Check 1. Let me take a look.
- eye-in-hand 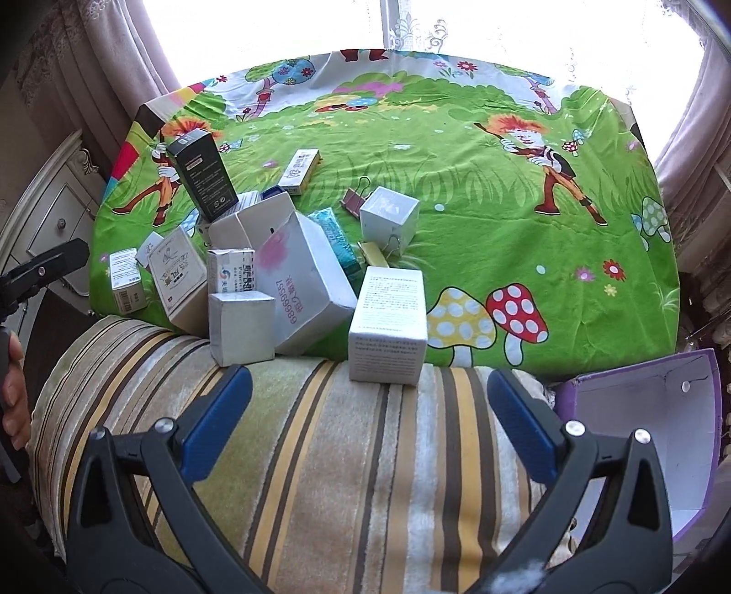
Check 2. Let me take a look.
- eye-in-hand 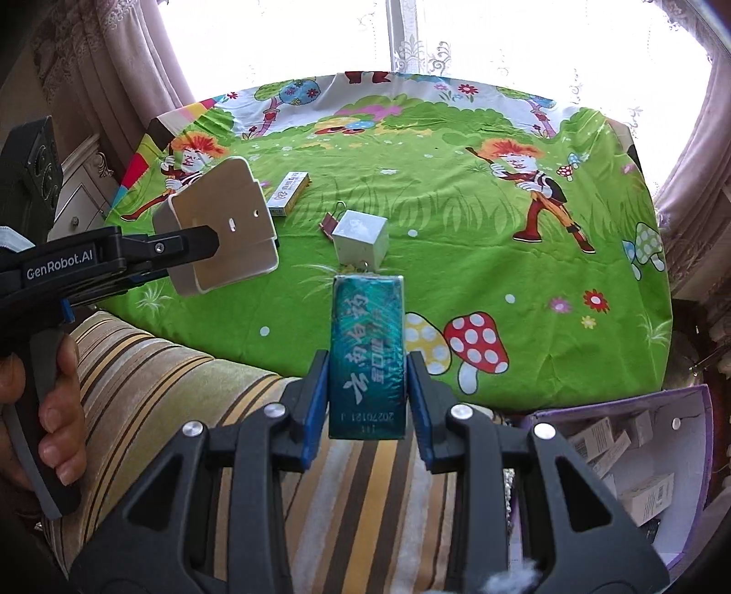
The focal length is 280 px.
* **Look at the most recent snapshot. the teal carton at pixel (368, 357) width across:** 3 cm
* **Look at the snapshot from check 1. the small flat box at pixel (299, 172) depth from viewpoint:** 30 cm
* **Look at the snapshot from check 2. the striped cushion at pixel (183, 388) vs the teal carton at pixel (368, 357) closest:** the teal carton
